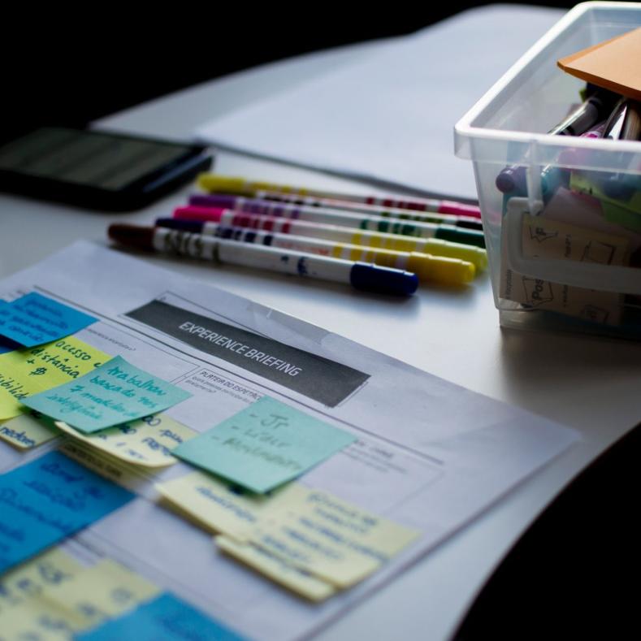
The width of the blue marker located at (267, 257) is one centimetre.
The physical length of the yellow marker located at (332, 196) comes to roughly fifteen centimetres.
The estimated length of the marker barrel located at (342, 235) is fifteen centimetres.
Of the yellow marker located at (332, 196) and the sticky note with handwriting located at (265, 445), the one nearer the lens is the sticky note with handwriting.
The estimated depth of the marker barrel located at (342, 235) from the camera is sixty-six centimetres.
